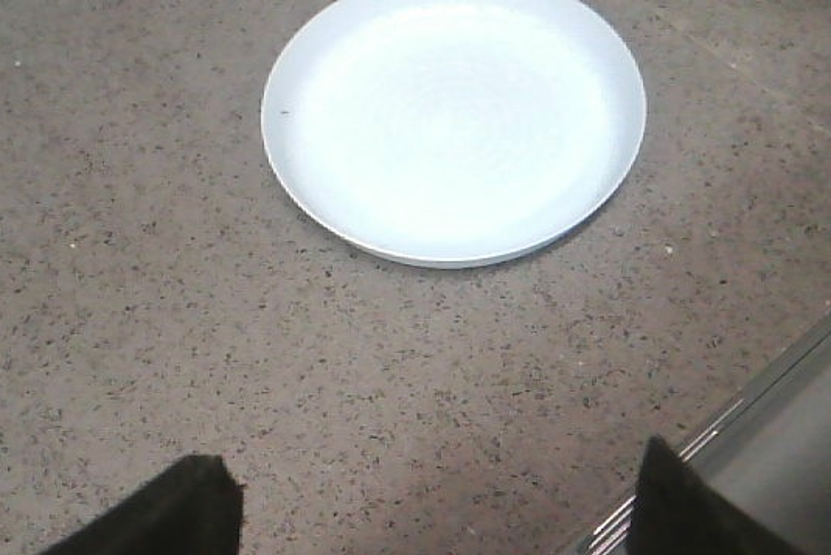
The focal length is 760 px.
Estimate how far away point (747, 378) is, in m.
0.318
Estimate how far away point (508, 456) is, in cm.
30.6
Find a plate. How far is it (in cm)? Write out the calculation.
Location: (449, 132)
Endpoints: (263, 133), (642, 133)
Size in the image = 642 - 263 = 379 px
Physical size ≈ 17.8 cm
Depth = focal length * physical size / size in the image = 760 * 17.8 / 379 = 35.7 cm
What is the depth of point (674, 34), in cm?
40.7
